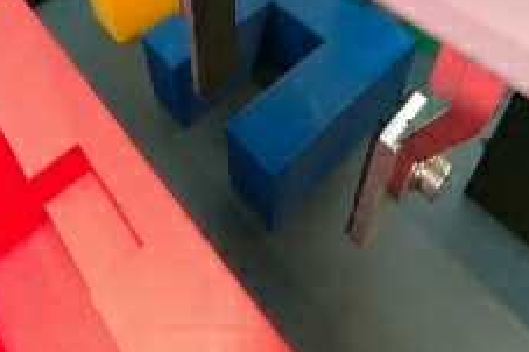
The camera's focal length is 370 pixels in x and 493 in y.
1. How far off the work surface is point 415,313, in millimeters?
Approx. 0 mm.
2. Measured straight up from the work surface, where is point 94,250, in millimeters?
Approx. 44 mm.
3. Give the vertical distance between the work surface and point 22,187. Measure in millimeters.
Approx. 27 mm.
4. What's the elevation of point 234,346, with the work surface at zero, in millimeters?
Approx. 53 mm.
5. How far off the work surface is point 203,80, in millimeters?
Approx. 30 mm.
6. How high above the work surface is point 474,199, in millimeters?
Approx. 0 mm.
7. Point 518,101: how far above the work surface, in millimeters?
Approx. 44 mm.
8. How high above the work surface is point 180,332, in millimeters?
Approx. 53 mm.
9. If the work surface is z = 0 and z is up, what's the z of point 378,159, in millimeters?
Approx. 54 mm.
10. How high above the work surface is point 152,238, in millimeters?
Approx. 53 mm.
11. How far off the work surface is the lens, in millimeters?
Approx. 137 mm.
